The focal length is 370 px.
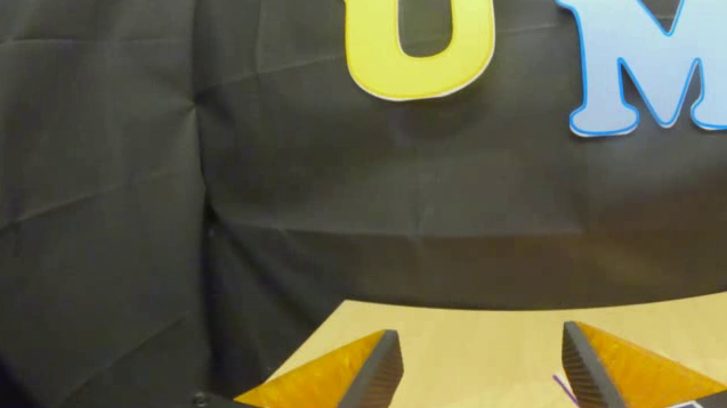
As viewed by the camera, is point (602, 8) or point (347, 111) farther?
point (347, 111)

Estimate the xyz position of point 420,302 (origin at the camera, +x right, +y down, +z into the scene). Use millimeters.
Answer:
(112, 244, 761)

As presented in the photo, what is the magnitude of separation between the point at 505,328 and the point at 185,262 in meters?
0.855

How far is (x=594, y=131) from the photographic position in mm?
518

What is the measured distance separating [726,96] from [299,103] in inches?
35.04

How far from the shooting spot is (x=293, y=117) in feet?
2.714

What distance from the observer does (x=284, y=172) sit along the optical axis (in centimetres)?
86.4

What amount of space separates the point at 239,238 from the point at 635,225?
3.091 ft

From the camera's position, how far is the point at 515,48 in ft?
1.846

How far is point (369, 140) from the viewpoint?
738 millimetres

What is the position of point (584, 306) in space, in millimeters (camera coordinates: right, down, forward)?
(414, 245, 597)

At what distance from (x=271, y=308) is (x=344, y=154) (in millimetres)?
551

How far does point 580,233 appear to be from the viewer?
567 mm

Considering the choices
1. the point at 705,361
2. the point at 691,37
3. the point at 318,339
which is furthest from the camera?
the point at 318,339

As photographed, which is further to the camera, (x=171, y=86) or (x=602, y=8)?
(x=171, y=86)

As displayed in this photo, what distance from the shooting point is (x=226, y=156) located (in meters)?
0.961

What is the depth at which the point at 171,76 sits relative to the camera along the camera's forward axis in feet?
3.162

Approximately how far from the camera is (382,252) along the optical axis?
763 millimetres

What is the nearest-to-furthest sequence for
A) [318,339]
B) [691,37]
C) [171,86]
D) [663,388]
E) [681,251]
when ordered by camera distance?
[663,388], [691,37], [681,251], [318,339], [171,86]

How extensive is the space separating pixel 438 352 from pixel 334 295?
0.332 m

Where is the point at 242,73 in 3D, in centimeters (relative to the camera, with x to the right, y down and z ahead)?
(-35.2, -37.8, 90.5)

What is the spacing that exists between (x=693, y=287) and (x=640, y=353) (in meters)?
0.664

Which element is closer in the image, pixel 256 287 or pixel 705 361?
pixel 705 361
